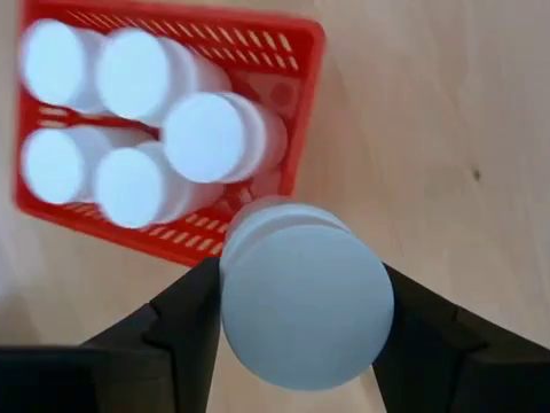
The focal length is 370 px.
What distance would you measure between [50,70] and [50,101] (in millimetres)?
14

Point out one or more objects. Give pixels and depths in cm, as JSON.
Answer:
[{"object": "cap", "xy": [238, 301], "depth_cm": 7.9}]

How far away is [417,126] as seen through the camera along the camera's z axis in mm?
205

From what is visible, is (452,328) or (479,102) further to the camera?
(479,102)

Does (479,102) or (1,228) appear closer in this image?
(479,102)

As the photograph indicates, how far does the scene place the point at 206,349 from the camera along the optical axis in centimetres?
8.1

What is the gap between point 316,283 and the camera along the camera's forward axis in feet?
0.264

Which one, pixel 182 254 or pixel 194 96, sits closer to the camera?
pixel 194 96

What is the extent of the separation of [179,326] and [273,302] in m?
0.023

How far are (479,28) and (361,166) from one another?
87mm

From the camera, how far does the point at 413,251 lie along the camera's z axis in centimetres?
21.5

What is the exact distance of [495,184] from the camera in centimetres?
20.1

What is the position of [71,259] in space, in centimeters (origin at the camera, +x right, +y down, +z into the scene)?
(-15.4, 4.0, 26.7)

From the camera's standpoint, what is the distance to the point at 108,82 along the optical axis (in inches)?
6.32

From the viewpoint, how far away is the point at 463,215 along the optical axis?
8.14 inches

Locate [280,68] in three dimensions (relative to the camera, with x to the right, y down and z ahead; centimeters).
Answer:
(0.2, -7.7, 20.7)

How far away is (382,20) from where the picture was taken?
0.658 feet

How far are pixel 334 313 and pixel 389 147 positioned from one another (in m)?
0.148
